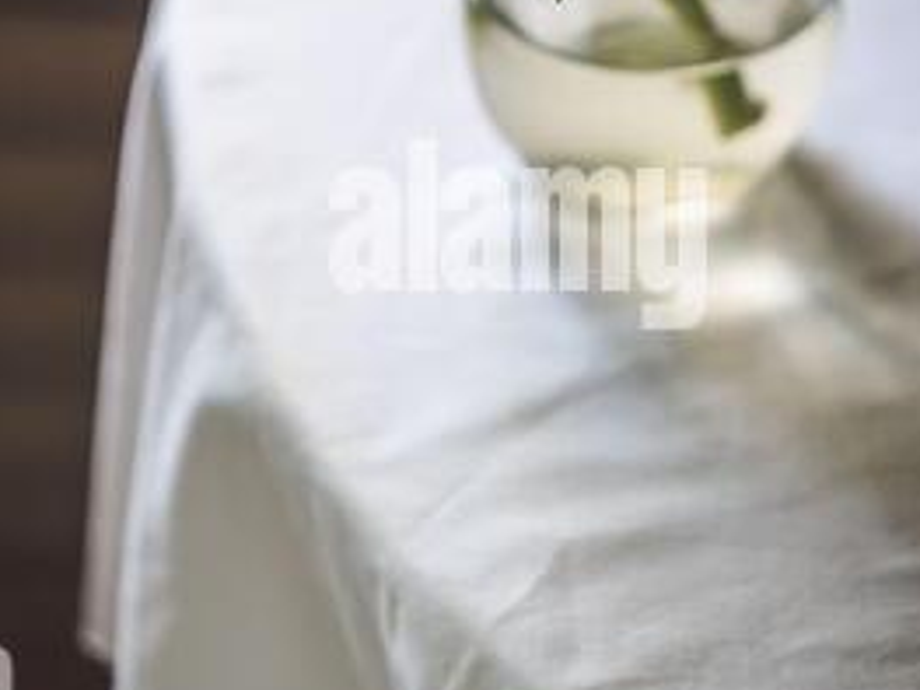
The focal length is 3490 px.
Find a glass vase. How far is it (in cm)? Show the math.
Pixel: (659, 61)
Endpoints: (473, 64), (830, 57)
Size in the image = sqrt((830 - 473)^2 + (64 - 57)^2) = 357 px
Actual size: about 15.2 cm
Distance from the camera = focal length * actual size / size in the image = 3490 * 15.2 / 357 = 148.6 cm
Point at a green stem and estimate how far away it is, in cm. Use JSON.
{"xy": [704, 26], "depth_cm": 148.3}
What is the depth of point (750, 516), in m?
1.44
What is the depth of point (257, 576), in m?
1.59
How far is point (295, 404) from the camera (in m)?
1.50
